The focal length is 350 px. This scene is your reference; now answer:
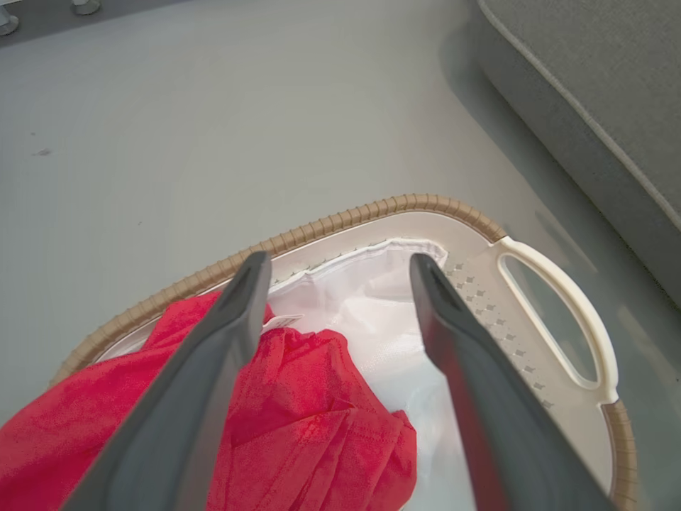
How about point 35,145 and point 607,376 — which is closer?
point 607,376

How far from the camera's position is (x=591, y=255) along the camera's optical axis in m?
0.424

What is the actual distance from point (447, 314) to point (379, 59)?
0.490 metres

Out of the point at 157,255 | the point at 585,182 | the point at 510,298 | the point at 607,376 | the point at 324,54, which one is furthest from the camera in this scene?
the point at 324,54

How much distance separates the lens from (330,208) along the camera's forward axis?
1.269 ft

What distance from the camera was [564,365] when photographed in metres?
0.224

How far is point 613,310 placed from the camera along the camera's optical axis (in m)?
0.405

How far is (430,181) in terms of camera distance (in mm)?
422

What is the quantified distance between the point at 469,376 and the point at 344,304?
23.2cm

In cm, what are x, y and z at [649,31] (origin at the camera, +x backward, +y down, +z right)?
(-26.5, -18.1, 25.0)

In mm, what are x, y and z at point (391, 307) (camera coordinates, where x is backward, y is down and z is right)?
(-308, 46, 45)

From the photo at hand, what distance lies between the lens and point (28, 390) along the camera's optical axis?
0.920 feet

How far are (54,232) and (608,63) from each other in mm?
545

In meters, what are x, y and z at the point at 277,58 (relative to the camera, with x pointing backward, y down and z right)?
(-0.448, -0.263, -0.084)

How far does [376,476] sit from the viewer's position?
0.719 feet

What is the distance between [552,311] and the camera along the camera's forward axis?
391mm

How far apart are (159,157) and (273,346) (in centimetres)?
27.5

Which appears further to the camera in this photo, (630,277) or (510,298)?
(630,277)

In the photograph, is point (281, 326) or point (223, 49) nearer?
point (281, 326)

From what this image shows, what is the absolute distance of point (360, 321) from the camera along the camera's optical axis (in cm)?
30.3

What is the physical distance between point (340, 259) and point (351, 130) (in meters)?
0.236

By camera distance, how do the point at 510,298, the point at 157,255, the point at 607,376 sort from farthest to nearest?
the point at 157,255, the point at 510,298, the point at 607,376

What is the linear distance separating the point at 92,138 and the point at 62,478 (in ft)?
1.175
